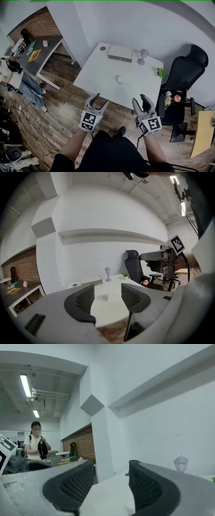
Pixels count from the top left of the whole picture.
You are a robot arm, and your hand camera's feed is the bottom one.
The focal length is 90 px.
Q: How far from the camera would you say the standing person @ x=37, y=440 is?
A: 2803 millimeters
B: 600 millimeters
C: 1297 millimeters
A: C
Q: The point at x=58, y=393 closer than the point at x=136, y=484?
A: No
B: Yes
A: A
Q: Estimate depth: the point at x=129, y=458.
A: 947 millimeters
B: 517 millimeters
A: A
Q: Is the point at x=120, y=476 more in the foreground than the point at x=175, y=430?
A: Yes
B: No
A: B
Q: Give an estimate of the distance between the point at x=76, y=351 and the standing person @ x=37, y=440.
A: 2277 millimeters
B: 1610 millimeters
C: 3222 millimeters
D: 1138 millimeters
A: B
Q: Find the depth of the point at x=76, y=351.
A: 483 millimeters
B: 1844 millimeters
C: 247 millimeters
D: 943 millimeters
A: D
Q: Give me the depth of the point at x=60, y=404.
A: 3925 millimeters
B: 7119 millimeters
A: A
